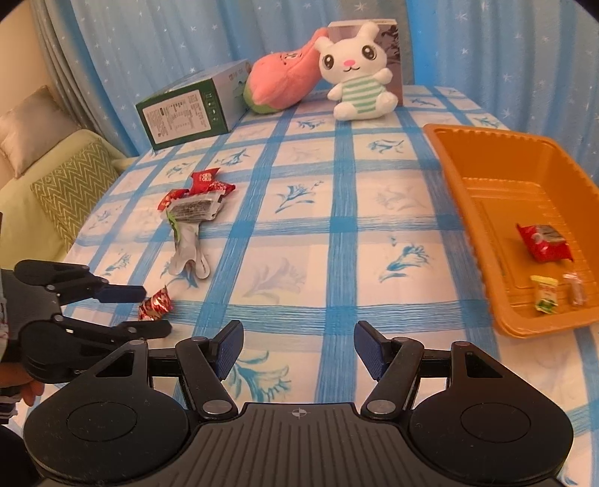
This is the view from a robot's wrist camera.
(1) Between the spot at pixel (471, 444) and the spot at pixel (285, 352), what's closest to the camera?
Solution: spot at pixel (471, 444)
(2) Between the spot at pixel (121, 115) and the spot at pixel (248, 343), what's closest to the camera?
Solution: spot at pixel (248, 343)
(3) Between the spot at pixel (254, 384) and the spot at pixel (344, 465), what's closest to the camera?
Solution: spot at pixel (344, 465)
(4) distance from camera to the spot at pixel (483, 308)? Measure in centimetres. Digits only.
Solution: 20.1
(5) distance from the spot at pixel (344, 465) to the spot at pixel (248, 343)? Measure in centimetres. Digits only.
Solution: 19.6
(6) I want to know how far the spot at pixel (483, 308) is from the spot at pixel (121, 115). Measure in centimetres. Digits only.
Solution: 152.9
